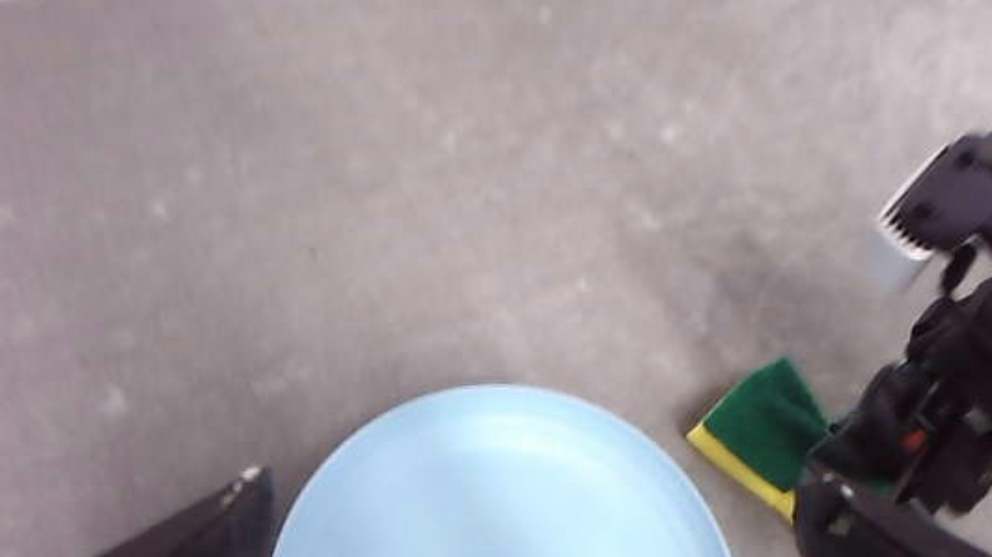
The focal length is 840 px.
If we want the gripper closer to the sponge seen at (x=765, y=425), do we nudge it right or left?
A: right
B: left
A

Can you tell me whether moving the gripper 10 cm forward would bring its fingertips beyond the sponge seen at (x=765, y=425)?
A: Yes
B: No
B

